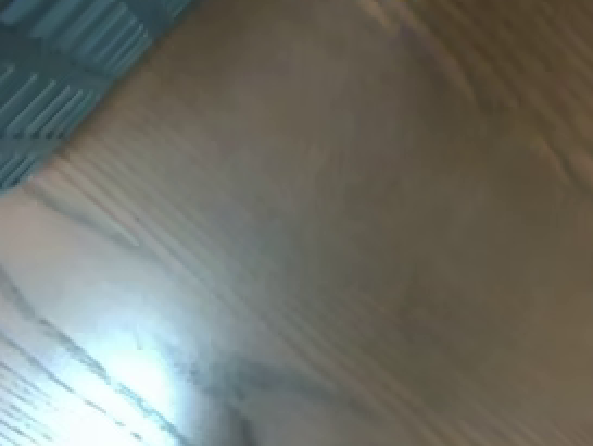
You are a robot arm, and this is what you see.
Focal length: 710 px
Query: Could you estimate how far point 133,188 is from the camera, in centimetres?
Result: It's 41.1 cm away.
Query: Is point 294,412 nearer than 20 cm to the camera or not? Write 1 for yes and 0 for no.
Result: 0
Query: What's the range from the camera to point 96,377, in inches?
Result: 16.4 in or so.
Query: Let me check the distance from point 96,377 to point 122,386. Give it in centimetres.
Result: They're about 1.5 cm apart.
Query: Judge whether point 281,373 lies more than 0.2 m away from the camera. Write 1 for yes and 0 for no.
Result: 1
